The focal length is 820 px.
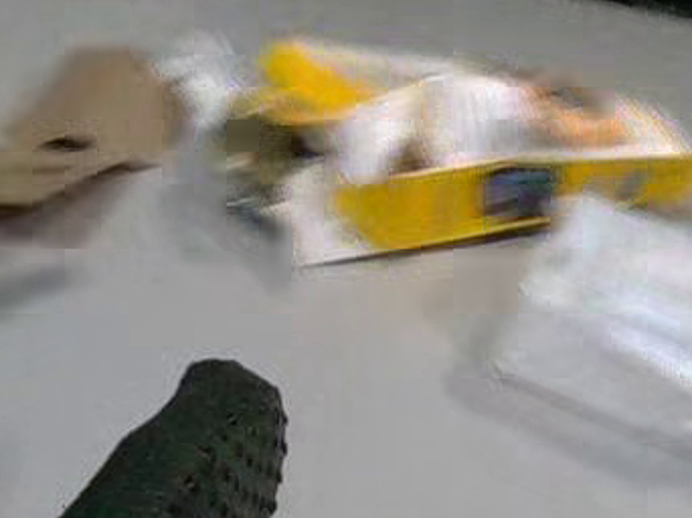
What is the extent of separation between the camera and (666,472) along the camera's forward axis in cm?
23.3

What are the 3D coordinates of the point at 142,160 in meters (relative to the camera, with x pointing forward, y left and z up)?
(0.337, 0.078, 0.038)

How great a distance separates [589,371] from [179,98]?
226mm

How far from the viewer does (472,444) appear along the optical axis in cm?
23.2

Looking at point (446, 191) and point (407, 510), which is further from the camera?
point (446, 191)

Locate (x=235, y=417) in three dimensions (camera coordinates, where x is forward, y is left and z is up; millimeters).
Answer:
(86, 11, -17)

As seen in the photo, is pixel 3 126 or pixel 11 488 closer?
pixel 11 488

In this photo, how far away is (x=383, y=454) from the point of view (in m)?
0.22

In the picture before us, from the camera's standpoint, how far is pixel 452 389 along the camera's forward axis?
0.825 ft

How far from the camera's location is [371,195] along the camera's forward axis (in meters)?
0.29

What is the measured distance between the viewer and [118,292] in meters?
0.27

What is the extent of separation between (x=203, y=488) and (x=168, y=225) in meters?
0.24

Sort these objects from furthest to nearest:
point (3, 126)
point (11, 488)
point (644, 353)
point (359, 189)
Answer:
point (3, 126), point (359, 189), point (644, 353), point (11, 488)

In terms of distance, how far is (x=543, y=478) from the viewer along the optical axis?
0.23 m

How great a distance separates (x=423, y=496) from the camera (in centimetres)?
21.2

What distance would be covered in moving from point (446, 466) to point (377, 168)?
10.7 cm

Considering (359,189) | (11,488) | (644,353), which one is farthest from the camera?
(359,189)

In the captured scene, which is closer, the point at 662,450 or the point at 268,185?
the point at 662,450

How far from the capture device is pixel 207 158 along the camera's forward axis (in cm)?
35.5

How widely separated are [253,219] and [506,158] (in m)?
0.10

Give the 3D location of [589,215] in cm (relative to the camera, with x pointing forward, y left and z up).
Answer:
(30.3, -9.2, 1.7)

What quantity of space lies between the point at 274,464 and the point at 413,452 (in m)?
0.13

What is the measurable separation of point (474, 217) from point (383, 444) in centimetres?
11.9
